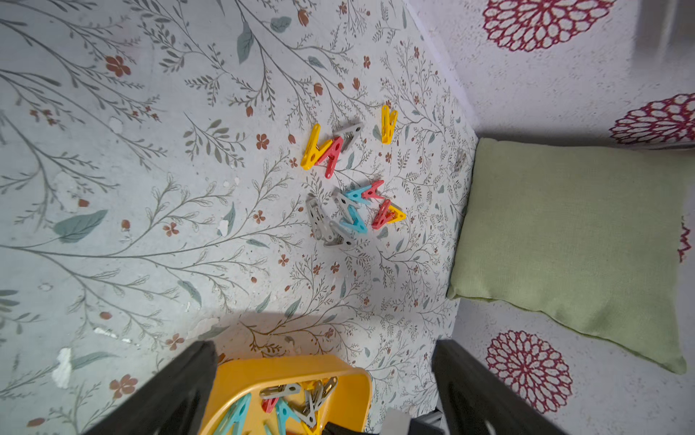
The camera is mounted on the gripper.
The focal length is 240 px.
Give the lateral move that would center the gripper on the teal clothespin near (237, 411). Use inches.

4.0 in left

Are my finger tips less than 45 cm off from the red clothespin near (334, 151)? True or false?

True

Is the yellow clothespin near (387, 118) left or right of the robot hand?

Right

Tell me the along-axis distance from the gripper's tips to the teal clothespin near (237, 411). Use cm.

Roughly 8.3 cm

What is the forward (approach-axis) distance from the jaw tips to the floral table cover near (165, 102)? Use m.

Roughly 0.167 m

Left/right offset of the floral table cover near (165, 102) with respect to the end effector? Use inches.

5.6 in left

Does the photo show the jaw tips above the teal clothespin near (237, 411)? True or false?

True

